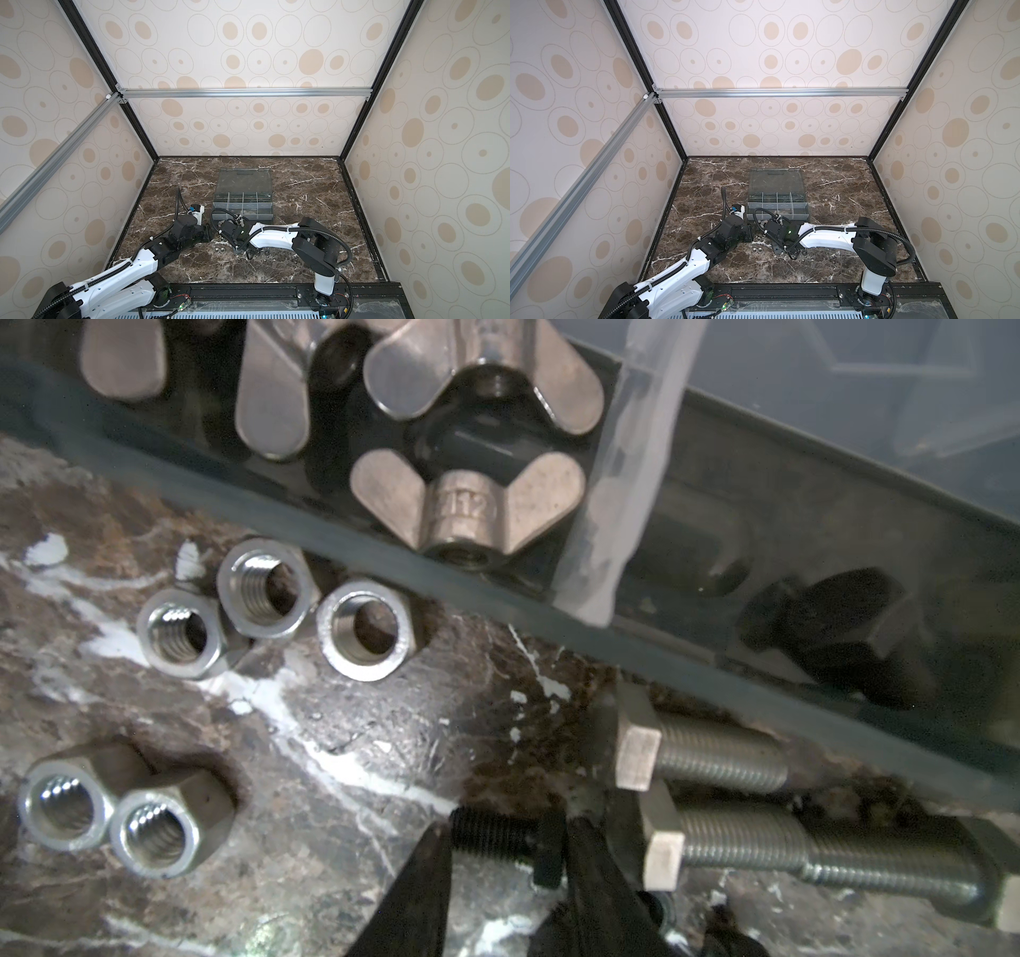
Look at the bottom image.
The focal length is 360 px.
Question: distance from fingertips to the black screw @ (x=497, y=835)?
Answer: Approx. 0.2 in.

